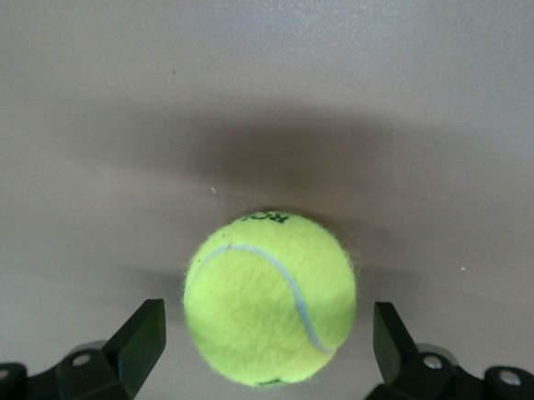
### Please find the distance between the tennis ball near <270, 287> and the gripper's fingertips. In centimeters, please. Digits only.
4.5

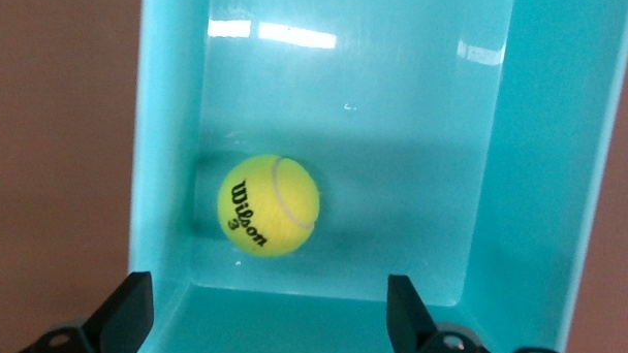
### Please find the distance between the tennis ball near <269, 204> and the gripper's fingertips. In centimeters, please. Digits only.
7.8

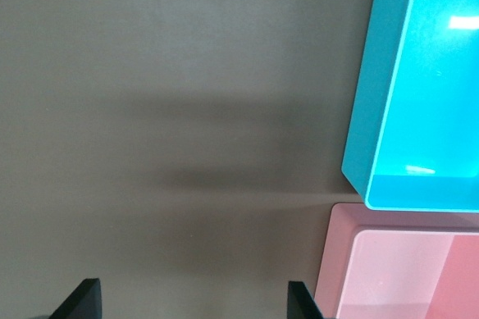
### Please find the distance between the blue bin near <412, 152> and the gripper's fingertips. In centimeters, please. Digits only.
44.3

